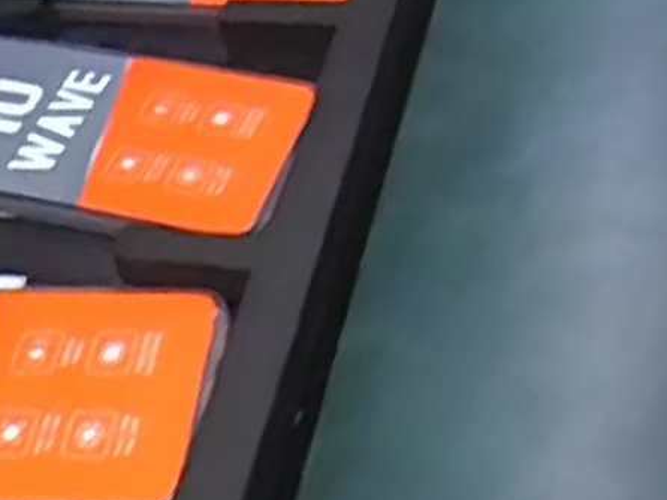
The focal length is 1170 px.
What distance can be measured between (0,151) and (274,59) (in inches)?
4.25

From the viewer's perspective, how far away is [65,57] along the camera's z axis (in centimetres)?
47.1

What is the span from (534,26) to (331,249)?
0.17 meters

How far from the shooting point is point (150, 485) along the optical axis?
13.97 inches

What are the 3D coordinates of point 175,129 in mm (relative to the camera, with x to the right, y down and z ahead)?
(-59, -45, 440)

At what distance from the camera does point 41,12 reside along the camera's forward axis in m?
0.49

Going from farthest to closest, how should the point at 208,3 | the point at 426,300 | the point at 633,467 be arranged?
the point at 208,3 → the point at 426,300 → the point at 633,467

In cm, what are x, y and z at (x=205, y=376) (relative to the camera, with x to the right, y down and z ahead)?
(-4.0, 3.9, 37.7)

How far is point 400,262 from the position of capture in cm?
42.1

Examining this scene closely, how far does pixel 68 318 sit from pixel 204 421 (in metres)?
0.06

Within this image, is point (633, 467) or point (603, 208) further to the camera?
point (603, 208)

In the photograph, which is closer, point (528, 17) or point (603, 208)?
point (603, 208)

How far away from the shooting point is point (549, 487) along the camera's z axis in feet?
1.22

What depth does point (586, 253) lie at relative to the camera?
0.43 meters

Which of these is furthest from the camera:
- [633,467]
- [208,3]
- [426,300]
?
[208,3]

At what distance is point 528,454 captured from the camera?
0.38 meters

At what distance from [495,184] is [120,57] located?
15.6 cm

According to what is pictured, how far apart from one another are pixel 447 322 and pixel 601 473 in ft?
0.24

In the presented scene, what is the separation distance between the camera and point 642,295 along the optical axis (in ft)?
1.36

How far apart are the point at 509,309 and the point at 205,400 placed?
0.364 ft

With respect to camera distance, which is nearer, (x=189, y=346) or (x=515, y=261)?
(x=189, y=346)

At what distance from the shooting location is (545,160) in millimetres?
452

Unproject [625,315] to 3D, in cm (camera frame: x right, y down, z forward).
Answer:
(10.3, 2.3, 41.0)
